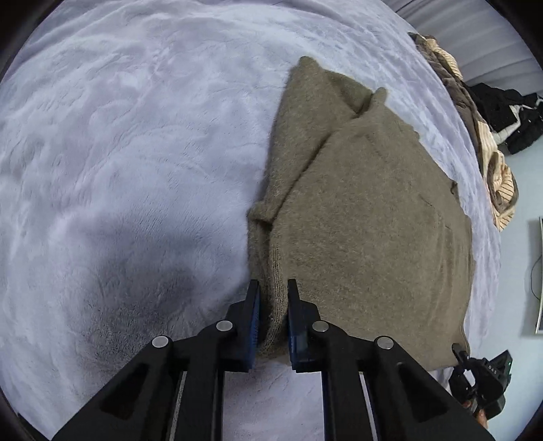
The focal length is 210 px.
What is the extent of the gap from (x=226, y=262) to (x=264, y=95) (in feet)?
0.430

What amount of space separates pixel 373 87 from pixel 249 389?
1.104ft

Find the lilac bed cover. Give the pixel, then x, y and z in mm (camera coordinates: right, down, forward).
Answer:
(129, 142), at (-92, -56, 103)

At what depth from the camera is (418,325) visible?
167 millimetres

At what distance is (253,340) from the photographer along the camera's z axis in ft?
0.256

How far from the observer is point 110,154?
9.7 centimetres

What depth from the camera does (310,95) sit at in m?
0.142

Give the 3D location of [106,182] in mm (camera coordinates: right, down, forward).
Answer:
(-100, -29, 94)

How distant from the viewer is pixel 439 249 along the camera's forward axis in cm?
19.3

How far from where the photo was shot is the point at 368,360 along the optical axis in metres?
0.062

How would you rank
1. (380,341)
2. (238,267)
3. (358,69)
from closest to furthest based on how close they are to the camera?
1. (380,341)
2. (238,267)
3. (358,69)

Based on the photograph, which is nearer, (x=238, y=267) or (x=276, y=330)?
(x=276, y=330)

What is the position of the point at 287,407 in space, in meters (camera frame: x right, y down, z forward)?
(0.011, 0.131, 0.114)

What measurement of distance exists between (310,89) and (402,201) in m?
0.129

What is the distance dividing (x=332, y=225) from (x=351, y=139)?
7.9 centimetres

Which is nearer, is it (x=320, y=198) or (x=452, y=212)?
(x=320, y=198)

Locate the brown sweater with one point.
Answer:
(367, 217)

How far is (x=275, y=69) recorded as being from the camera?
0.150 meters

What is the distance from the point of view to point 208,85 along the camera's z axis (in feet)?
0.418
